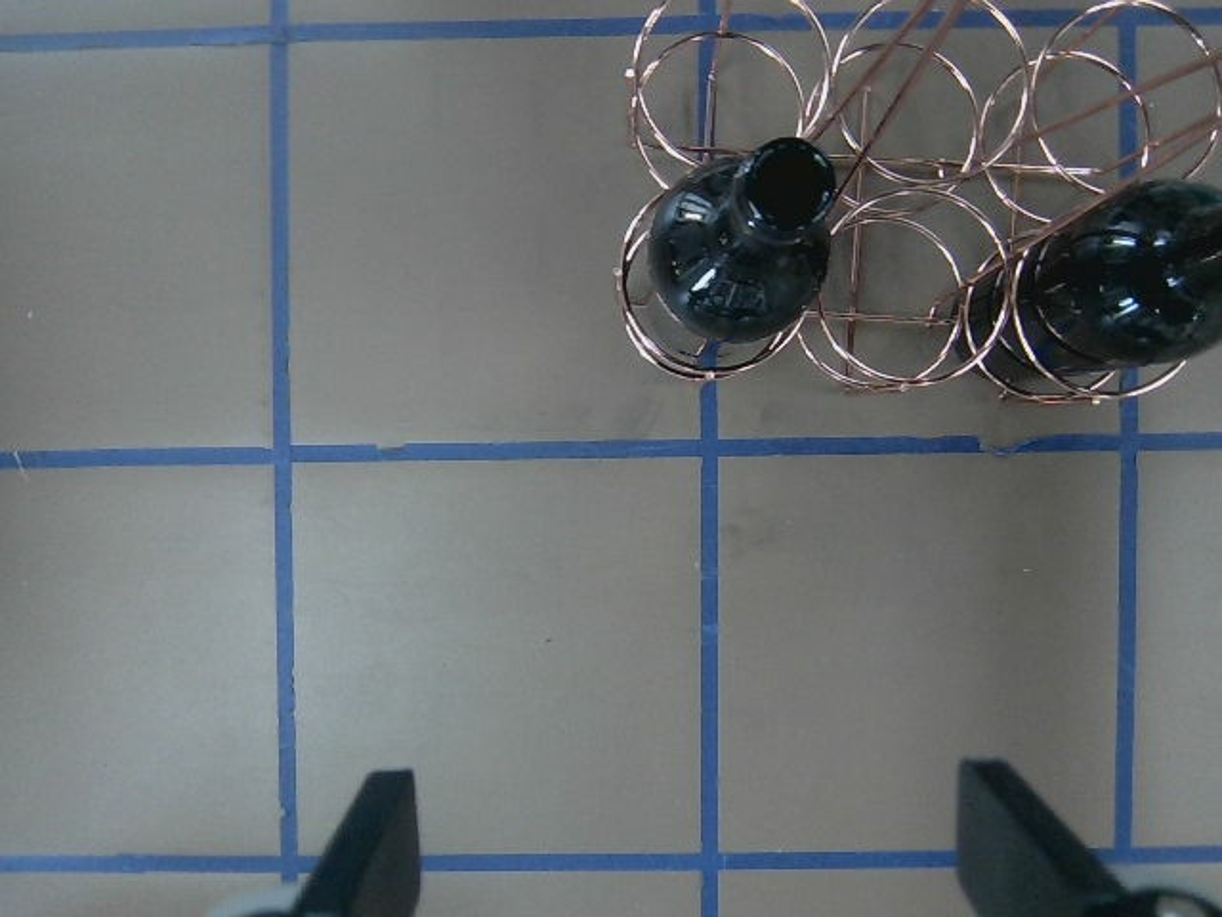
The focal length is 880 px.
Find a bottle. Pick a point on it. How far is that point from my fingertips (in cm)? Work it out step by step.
Where the fingertips would meet: at (682, 784), depth ≈ 16.0 cm
Bottle: at (770, 234), depth ≈ 25.1 cm
Ahead = object depth − fingertip depth = 25.1 − 16.0 = 9.1 cm
Right of the fingertips ≈ 3.1 cm
Down from the fingertips ≈ -12.2 cm
Total distance = √(ahead² + right² + down²) = √(9.1² + 3.1² + (-12.2)²) = 15.5 cm
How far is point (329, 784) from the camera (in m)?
0.51
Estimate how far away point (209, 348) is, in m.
0.50
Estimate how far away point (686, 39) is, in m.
0.49
